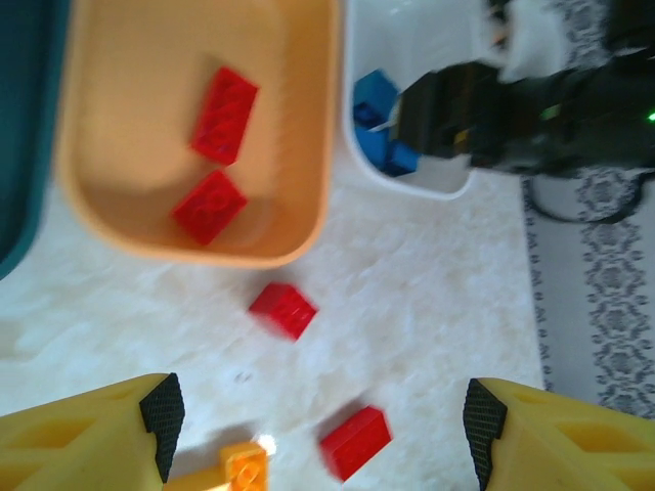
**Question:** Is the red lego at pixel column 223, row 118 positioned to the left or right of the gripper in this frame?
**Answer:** left

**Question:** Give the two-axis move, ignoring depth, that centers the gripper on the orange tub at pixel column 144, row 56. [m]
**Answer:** 0.126 to the left, 0.070 up

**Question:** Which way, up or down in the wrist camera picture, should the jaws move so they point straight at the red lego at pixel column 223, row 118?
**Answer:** up

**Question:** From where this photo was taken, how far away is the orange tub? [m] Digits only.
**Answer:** 0.279

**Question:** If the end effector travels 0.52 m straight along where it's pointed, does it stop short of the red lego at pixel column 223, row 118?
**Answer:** nope

